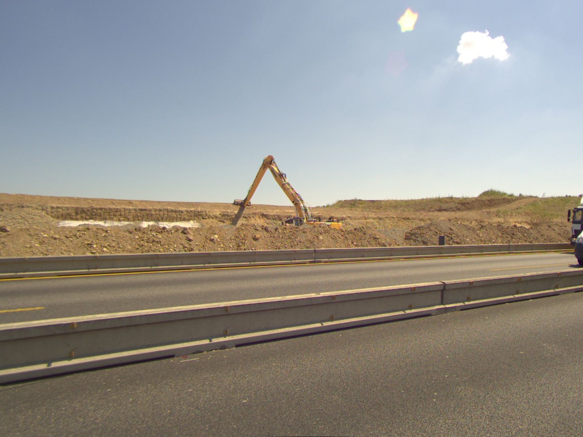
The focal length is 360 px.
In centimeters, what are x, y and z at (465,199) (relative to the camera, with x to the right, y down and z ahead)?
(3876, -408, 7751)

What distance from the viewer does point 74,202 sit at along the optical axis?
115 feet

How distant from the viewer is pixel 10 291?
284 inches

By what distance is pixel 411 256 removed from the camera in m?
14.7

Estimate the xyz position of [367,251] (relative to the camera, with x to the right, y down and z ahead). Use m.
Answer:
(3.06, 1.26, 14.23)

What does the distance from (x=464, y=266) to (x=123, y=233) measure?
13.9 m

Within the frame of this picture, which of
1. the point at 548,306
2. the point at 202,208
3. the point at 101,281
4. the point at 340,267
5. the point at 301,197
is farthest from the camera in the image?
the point at 202,208

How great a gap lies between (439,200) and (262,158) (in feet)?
165

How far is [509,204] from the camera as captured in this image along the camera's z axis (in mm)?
75862

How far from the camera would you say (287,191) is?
33.0 meters

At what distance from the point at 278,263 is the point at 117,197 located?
102 feet

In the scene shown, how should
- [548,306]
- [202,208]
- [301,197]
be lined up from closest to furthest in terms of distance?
[548,306] → [301,197] → [202,208]

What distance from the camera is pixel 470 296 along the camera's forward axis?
20.8 feet

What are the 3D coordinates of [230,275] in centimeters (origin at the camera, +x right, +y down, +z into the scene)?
(-154, 141, 925)

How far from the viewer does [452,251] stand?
16.4m

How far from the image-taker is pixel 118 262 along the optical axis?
33.7 ft

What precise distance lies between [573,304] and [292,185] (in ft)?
90.7

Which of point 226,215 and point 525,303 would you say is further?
point 226,215

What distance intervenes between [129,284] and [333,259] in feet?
23.4

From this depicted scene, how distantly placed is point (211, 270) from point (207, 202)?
32258 millimetres

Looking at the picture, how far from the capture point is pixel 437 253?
52.1 ft

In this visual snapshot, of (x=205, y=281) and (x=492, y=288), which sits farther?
(x=205, y=281)

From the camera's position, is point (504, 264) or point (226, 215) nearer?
point (504, 264)
